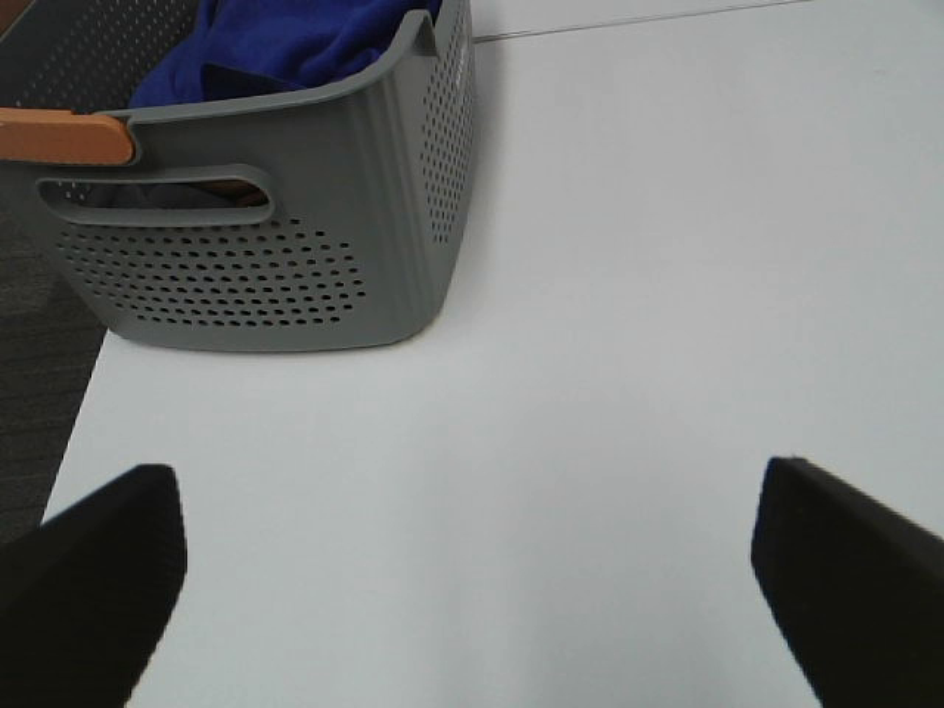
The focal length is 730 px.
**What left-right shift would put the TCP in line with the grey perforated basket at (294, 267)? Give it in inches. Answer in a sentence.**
The left/right gap between the gripper fingers and the grey perforated basket at (294, 267) measures 3.6 in left.

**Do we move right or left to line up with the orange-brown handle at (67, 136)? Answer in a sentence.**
To bring the tool in line with the orange-brown handle at (67, 136), nudge it left.

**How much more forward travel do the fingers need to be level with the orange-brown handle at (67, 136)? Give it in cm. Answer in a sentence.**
Ignoring sideways offset, the orange-brown handle at (67, 136) is ahead of the fingertips along the approach axis by 23.0 cm.

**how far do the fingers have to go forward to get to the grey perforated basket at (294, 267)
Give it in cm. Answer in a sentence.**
The approach-axis offset between the TCP and the grey perforated basket at (294, 267) is 28.1 cm.

